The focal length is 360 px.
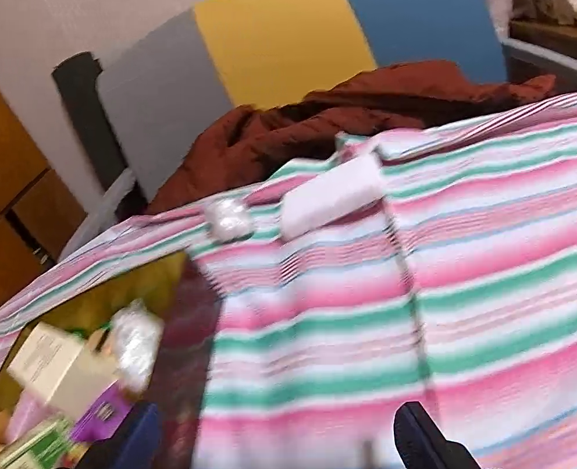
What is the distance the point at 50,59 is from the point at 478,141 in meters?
1.420

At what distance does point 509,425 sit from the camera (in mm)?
128

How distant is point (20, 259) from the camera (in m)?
1.007

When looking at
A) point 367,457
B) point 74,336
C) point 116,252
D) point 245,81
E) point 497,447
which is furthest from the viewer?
point 245,81

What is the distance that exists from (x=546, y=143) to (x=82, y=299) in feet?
1.670

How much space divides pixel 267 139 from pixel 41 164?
122.8 centimetres

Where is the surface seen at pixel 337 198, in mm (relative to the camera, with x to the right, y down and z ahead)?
(40, -30, 296)

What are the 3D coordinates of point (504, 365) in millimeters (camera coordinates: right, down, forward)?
(115, 63, 155)

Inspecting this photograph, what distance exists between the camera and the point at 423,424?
0.088 meters

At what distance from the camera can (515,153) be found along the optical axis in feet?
1.007

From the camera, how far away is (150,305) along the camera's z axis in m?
0.308

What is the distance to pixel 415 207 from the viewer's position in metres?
0.290

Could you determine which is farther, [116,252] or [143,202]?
[143,202]

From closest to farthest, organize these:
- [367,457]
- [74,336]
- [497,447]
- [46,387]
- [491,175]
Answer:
1. [497,447]
2. [367,457]
3. [46,387]
4. [491,175]
5. [74,336]

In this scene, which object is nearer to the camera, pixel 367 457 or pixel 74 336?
pixel 367 457

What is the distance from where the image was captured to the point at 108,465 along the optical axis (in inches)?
2.58

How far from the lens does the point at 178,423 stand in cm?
17.4

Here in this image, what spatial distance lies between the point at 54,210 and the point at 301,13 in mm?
1150

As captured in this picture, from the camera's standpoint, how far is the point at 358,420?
0.533 ft

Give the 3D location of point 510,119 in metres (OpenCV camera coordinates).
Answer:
(0.248, -0.143, 0.336)

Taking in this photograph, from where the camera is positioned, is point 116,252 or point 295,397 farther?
point 116,252

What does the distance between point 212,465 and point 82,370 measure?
0.355 ft

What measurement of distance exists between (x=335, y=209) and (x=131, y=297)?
0.199 m
